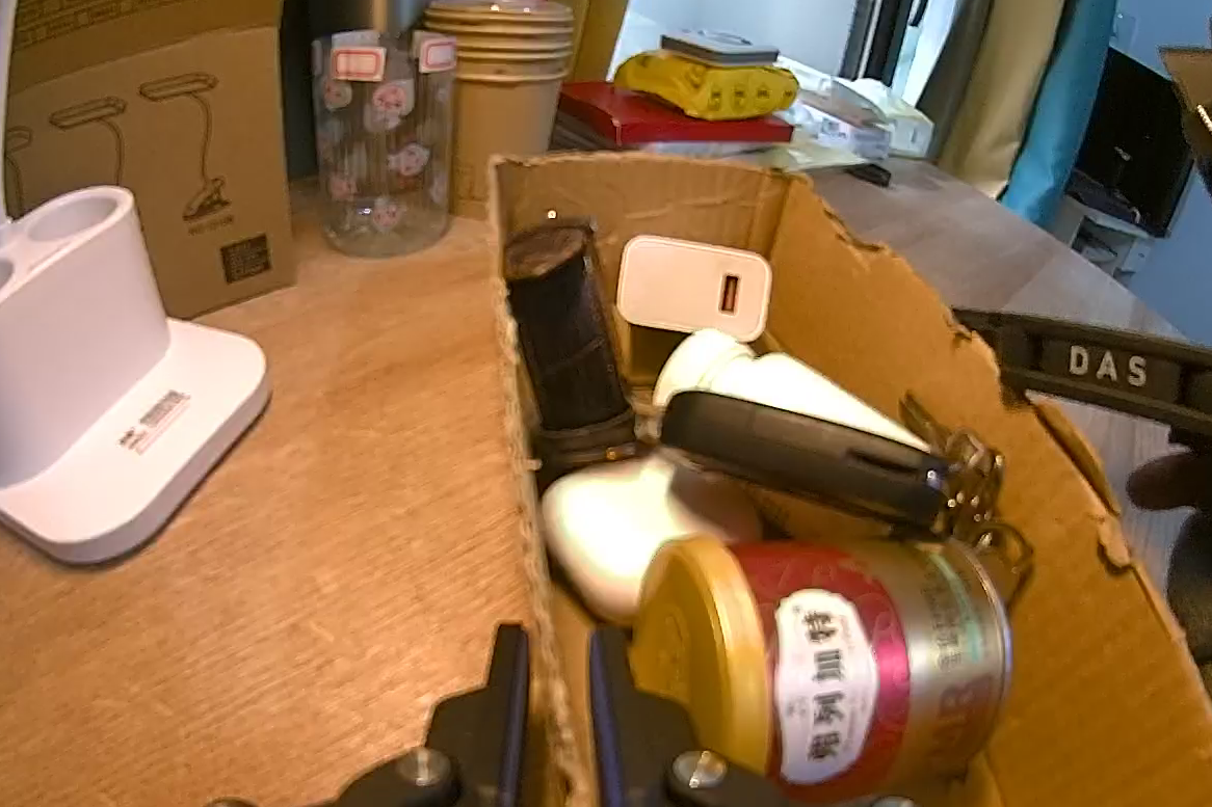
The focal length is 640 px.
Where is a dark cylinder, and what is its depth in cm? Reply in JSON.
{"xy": [567, 347], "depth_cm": 14.1}
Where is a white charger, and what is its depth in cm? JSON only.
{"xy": [691, 290], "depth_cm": 18.9}
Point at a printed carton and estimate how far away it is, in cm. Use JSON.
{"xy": [140, 77], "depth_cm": 15.6}
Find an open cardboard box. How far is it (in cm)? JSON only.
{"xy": [858, 305], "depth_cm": 19.1}
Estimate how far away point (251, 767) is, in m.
0.122
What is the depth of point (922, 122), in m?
0.523
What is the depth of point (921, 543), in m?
0.113
